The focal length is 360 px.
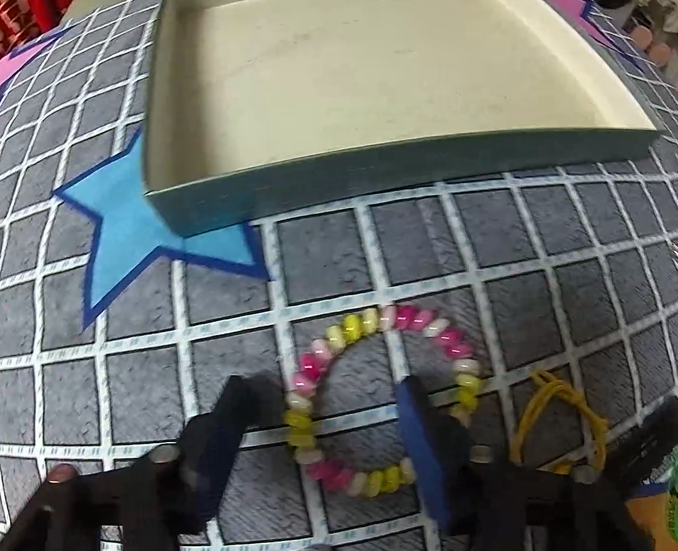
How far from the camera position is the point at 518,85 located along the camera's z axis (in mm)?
187

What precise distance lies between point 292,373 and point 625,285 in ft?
0.555

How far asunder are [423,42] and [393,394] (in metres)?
0.207

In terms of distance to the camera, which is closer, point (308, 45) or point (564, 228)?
point (564, 228)

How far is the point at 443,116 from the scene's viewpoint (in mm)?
169

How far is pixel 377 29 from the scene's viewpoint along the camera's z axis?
19.7 cm

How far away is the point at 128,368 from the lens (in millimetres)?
122

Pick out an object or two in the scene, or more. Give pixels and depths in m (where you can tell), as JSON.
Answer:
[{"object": "beaded bracelet", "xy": [380, 401]}, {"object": "box", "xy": [377, 64], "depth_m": 0.181}]

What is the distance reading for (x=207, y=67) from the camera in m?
0.179

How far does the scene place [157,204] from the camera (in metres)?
0.116

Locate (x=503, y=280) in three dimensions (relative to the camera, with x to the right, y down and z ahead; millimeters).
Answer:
(69, 2, 141)

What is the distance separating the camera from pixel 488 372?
12.8cm

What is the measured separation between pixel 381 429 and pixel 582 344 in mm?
97

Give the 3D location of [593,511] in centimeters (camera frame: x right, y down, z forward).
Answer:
(5.2, 4.6, 4.8)

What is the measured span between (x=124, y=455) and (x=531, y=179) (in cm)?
22.2

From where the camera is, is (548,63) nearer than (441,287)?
No

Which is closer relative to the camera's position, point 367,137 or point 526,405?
point 526,405

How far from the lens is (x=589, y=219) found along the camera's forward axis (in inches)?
6.17
